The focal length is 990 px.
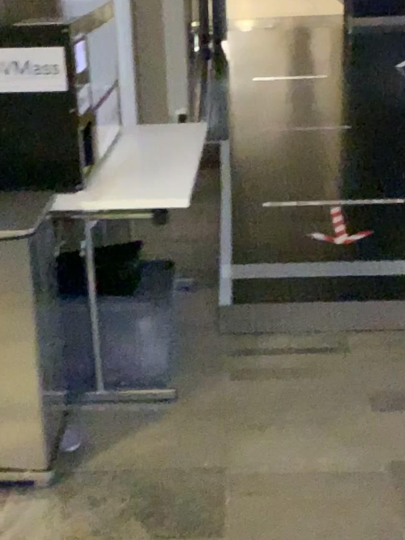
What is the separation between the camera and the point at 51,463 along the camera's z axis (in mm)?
2879

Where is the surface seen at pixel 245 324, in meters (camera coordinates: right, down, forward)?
(0.17, 0.21, 3.83)

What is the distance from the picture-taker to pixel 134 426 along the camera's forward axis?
311 cm

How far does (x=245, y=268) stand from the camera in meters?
4.25

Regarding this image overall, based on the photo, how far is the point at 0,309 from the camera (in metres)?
2.65

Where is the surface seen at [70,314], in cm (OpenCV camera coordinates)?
(-45, 15, 335)

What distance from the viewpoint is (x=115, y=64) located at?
4.75m

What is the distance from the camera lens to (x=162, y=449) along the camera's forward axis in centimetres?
297

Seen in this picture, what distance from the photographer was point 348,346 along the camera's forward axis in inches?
142

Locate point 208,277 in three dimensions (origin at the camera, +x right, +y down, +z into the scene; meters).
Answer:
(0.03, 0.03, 4.27)

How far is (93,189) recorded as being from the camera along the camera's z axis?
307 cm

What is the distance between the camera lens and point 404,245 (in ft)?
14.6
